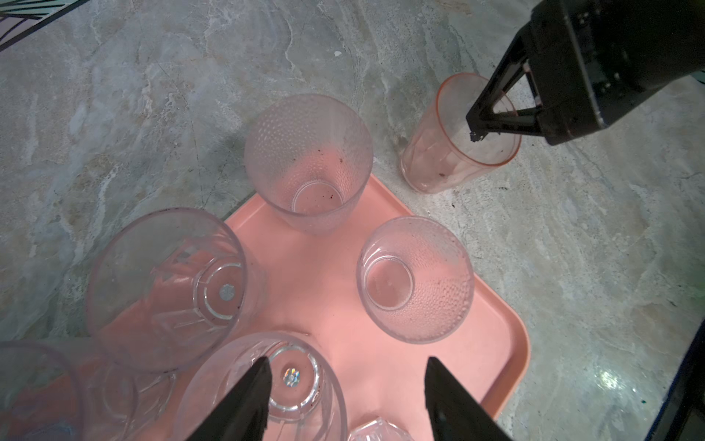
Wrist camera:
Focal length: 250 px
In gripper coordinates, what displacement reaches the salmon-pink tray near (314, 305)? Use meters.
left by 0.030, down by 0.072, forward by 0.105
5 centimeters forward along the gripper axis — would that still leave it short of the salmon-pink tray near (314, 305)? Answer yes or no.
yes
